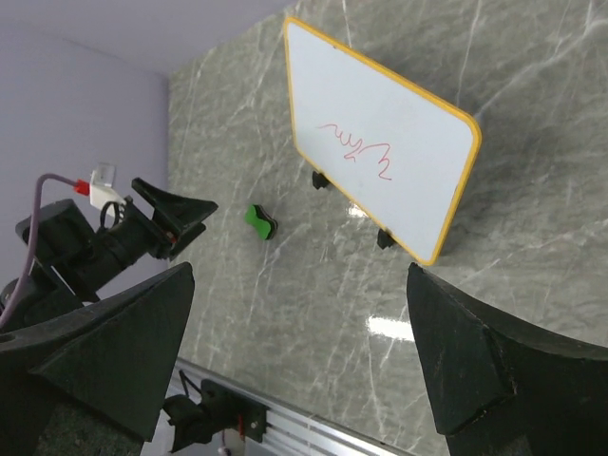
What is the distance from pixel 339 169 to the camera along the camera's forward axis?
0.522 metres

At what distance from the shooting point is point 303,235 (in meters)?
0.630

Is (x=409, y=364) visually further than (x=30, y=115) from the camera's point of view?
No

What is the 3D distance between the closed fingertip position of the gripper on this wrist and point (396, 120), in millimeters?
276

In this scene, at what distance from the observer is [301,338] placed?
0.630 meters

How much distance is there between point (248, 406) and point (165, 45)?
30.39 inches

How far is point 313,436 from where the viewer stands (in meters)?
0.607

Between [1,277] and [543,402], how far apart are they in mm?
906

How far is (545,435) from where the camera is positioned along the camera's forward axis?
0.209 feet

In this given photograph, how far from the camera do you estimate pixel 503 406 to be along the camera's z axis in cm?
7.3

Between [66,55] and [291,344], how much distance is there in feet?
2.530

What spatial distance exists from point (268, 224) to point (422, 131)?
1.193ft

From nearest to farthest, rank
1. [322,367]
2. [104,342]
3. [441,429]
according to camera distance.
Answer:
[104,342]
[441,429]
[322,367]

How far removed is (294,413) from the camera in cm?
63.7

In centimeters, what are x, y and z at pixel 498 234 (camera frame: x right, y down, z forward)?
(21.7, 0.9, 43.1)

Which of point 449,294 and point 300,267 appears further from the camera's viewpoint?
point 300,267

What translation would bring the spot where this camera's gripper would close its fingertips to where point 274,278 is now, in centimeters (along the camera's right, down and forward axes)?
(-6.2, 7.6, 52.7)

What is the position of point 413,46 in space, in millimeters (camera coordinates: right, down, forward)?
(139, -245, 503)

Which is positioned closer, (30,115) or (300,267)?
(300,267)

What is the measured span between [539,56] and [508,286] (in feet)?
0.845

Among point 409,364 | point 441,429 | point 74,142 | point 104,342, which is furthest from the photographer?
point 74,142

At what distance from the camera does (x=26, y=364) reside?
64 millimetres

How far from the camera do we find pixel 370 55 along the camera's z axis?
1.798 ft

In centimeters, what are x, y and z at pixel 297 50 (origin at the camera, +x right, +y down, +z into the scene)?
(-1.7, -22.1, 46.8)

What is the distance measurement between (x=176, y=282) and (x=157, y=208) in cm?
41.7

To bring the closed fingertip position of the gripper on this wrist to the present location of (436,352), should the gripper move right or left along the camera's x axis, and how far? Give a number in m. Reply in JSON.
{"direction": "right", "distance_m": 0.043}

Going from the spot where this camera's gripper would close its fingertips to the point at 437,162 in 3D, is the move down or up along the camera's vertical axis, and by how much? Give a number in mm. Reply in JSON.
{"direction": "up", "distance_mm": 79}
